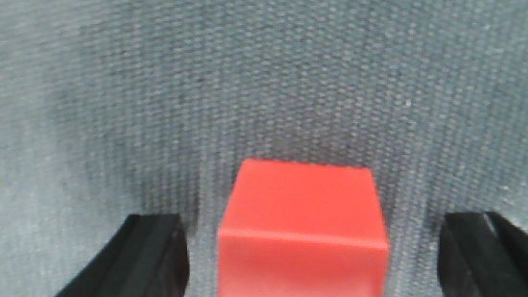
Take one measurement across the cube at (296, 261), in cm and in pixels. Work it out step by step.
Real span ≈ 3.4 cm
Edge pixels: (217, 261), (387, 263)
Span in pixels = √((387 - 217)² + (263 - 261)²) = 170 px
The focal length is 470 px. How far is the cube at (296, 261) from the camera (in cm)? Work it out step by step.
Depth = focal length · real span / span in pixels = 470 · 3.4 / 170 = 9.4 cm
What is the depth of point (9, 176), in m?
0.13
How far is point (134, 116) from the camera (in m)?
0.12
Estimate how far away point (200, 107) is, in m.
0.12
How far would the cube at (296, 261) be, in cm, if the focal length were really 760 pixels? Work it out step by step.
Depth = focal length · real span / span in pixels = 760 · 3.4 / 170 = 15.2 cm
